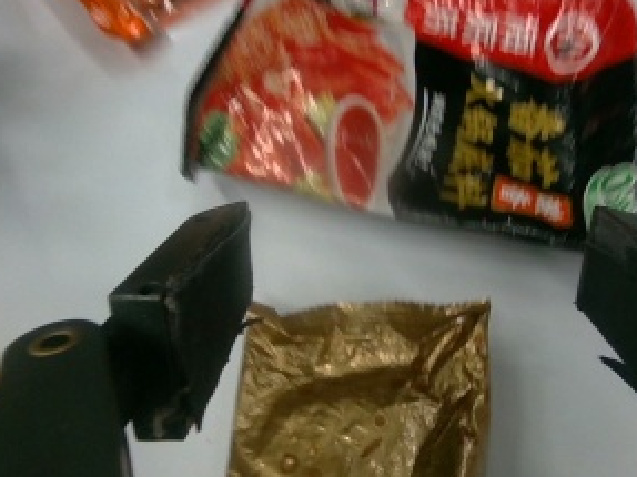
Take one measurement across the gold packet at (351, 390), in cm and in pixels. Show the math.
Physical size ~ 8.2 cm
Edge pixels: (240, 390), (487, 390)
Size in pixels = 487 - 240 = 247 px
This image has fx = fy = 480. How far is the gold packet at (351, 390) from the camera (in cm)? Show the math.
Depth = focal length * physical size / size in pixels = 480 * 8.2 / 247 = 15.9 cm
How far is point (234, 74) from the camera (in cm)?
21.9
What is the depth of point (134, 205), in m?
0.231
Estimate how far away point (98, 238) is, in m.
0.223
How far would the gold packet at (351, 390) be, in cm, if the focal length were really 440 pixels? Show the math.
Depth = focal length * physical size / size in pixels = 440 * 8.2 / 247 = 14.6 cm
